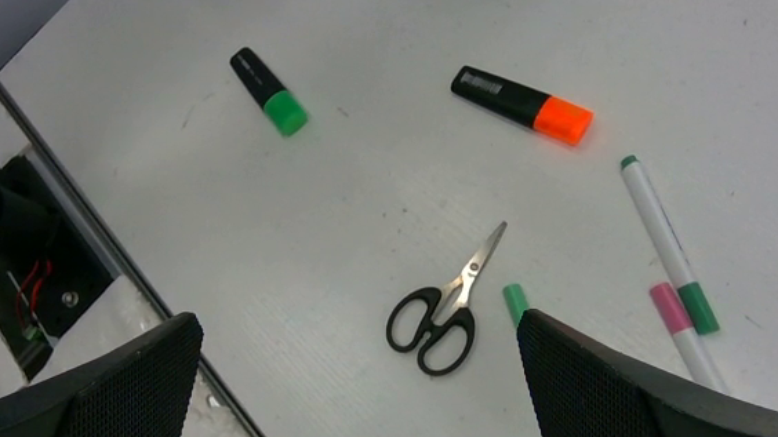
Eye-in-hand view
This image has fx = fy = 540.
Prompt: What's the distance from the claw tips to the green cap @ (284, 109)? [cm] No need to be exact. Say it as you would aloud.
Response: thirty-three centimetres

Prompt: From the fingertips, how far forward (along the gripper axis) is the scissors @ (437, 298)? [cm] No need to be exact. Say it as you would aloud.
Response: thirteen centimetres

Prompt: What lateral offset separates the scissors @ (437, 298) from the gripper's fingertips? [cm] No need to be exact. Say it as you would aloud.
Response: right: five centimetres

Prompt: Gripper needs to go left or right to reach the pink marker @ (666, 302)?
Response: right

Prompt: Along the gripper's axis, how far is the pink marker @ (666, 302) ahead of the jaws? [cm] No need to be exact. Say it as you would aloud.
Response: ten centimetres

